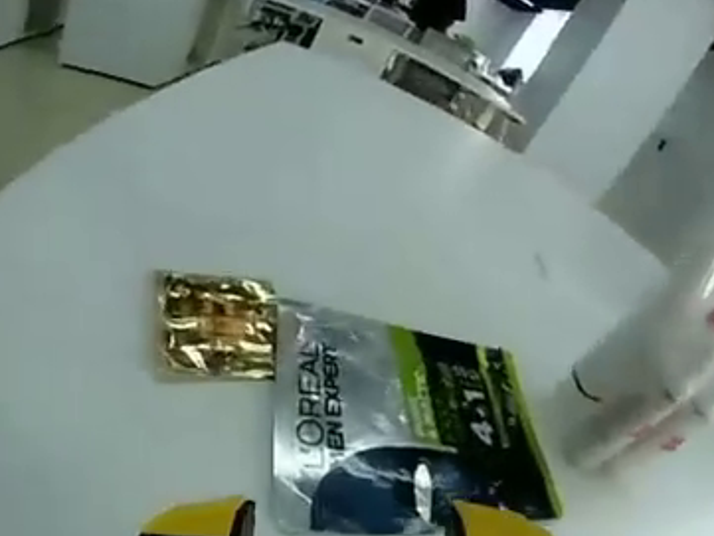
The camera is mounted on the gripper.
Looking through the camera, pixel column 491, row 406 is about 0.228 m away.
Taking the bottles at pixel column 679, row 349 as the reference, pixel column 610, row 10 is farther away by 1.767 m.
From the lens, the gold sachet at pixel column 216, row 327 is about 0.189 m away.
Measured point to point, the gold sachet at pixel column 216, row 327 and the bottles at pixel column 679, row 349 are 0.244 m apart.
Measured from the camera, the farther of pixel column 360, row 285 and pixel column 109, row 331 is pixel column 360, row 285.
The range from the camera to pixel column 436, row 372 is 0.230 m.
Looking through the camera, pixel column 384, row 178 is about 0.413 m away.
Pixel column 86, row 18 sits 1.915 m from the camera.
